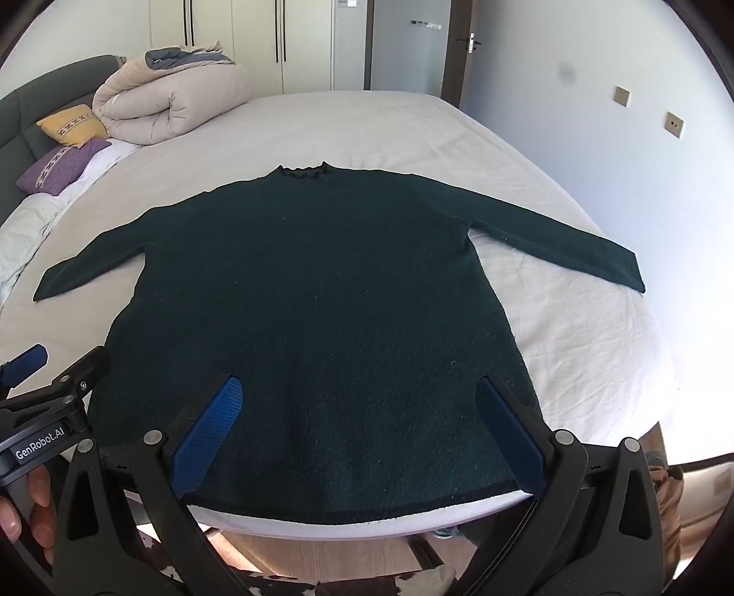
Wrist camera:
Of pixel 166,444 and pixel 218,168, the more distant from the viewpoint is pixel 218,168.
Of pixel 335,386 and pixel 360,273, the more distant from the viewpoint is pixel 360,273.
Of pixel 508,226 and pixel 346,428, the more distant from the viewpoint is pixel 508,226.
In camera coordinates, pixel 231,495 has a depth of 15 centimeters.
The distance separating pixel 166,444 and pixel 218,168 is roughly 58 centimeters.
